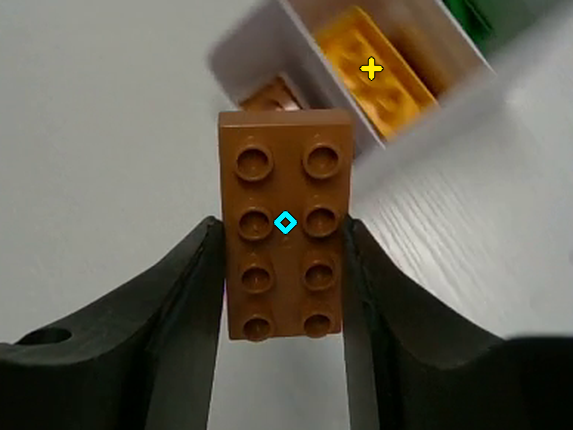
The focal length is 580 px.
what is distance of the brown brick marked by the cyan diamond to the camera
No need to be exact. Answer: 6 inches
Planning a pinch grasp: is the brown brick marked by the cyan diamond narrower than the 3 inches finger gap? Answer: yes
